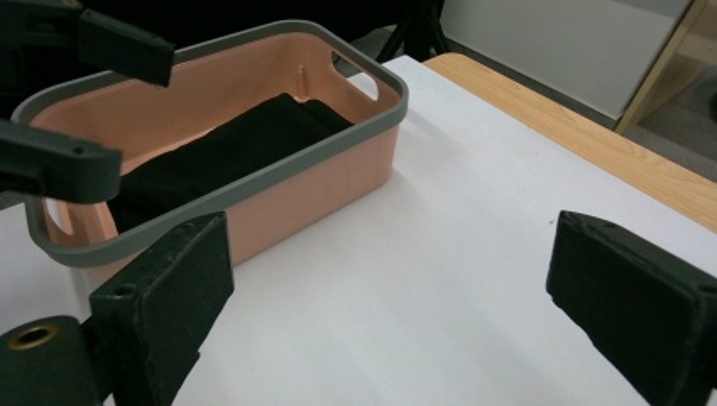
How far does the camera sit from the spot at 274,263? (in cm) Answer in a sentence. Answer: From where the picture was taken, the spot at 274,263 is about 29.1 cm away.
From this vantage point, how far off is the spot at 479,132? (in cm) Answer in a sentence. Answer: The estimated depth of the spot at 479,132 from the camera is 39.3 cm.
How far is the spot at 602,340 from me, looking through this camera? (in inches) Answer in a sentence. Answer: Measured from the camera, the spot at 602,340 is 3.1 in away.
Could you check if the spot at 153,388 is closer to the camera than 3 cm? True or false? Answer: false
